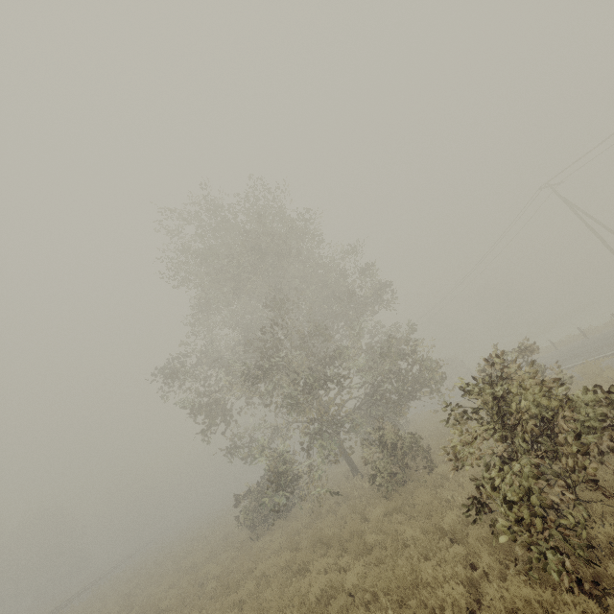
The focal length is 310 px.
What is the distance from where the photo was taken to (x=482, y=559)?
18.7 feet

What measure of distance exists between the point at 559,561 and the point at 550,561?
0.37 ft

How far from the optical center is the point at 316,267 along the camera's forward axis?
20703 millimetres

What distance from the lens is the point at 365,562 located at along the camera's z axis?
7629mm

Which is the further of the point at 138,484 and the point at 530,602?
the point at 138,484

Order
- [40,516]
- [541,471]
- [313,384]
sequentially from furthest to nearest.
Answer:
1. [40,516]
2. [313,384]
3. [541,471]

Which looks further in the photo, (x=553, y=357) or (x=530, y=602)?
(x=553, y=357)

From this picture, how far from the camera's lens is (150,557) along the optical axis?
93.8 feet

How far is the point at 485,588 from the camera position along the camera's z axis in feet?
16.9

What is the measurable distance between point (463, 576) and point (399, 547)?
7.95 ft

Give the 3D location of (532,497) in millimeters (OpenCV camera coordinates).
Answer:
(3352, 2825, 4555)

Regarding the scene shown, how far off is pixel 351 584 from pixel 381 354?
30.3 feet

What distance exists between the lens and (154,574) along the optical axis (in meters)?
21.3

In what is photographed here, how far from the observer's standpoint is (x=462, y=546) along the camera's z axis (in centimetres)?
716

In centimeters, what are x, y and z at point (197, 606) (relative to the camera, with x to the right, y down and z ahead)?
(-387, 1057, 1082)

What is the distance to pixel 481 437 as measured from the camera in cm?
552

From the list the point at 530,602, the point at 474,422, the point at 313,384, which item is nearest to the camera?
the point at 530,602

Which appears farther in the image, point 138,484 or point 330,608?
point 138,484
